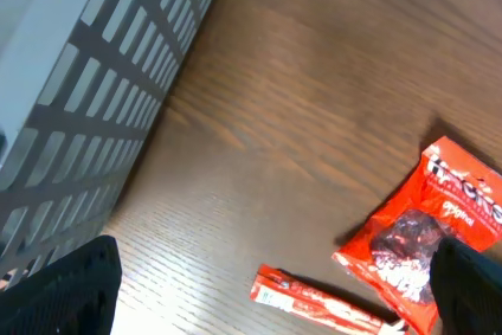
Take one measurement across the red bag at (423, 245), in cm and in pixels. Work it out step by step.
Physical size ≈ 15.4 cm
Edge pixels: (380, 295), (490, 169)
Size in the image = √((490 - 380)² + (295 - 169)²) = 167 px
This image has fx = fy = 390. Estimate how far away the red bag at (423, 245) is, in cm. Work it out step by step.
Depth = focal length × physical size / size in the image = 390 × 15.4 / 167 = 36.0 cm
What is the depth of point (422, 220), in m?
0.353
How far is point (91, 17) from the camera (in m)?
0.152
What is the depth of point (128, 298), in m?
0.362
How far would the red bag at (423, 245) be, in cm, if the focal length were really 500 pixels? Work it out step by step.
Depth = focal length × physical size / size in the image = 500 × 15.4 / 167 = 46.1 cm
